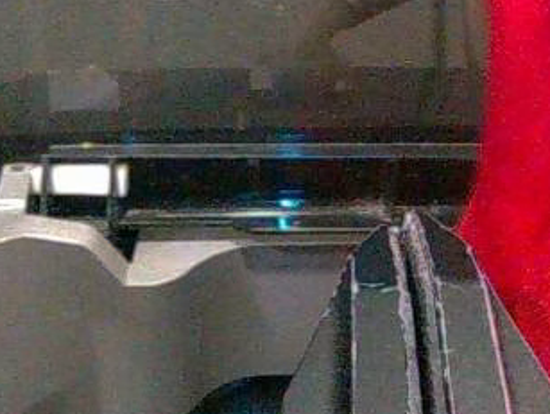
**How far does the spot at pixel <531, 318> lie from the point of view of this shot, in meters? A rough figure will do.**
0.10m

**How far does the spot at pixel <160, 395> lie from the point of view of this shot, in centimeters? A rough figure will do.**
28cm

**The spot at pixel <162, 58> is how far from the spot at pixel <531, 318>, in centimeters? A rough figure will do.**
19cm

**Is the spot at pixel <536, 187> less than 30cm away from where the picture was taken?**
yes

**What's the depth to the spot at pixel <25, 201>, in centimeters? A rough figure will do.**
25cm

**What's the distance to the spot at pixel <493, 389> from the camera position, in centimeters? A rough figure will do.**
7cm

